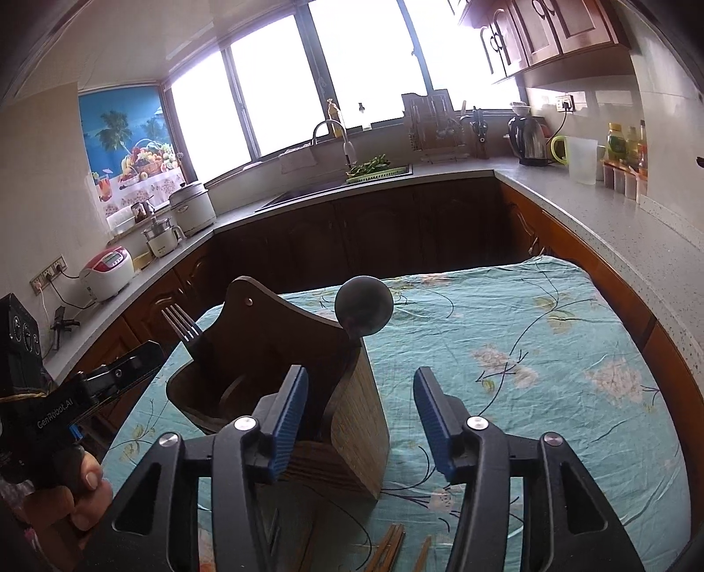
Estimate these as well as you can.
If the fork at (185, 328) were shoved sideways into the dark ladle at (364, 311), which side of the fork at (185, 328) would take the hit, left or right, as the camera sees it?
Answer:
Right
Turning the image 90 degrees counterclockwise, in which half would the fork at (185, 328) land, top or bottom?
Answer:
Bottom
